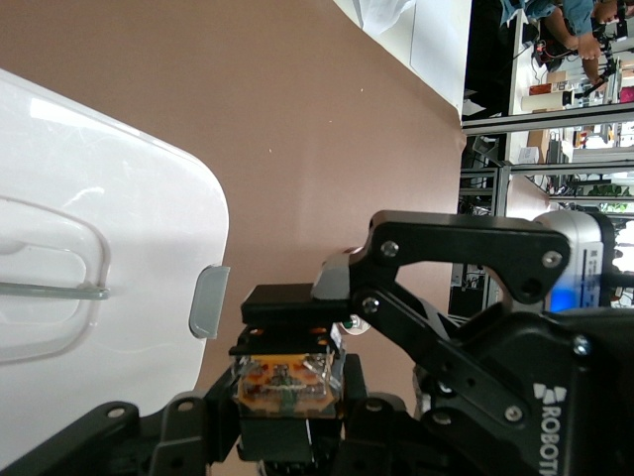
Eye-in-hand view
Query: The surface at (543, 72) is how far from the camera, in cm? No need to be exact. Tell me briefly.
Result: The surface at (543, 72) is at a depth of 203 cm.
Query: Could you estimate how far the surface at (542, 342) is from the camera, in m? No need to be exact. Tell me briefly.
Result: The surface at (542, 342) has a depth from the camera of 0.12 m.
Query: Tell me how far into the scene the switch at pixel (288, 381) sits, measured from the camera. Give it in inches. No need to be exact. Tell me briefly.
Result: From the lens, the switch at pixel (288, 381) is about 5 in away.
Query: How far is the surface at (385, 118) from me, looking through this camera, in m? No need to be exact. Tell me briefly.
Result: In this image, the depth of the surface at (385, 118) is roughly 0.83 m.
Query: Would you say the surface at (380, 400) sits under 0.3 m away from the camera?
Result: yep
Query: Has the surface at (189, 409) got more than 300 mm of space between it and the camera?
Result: nope
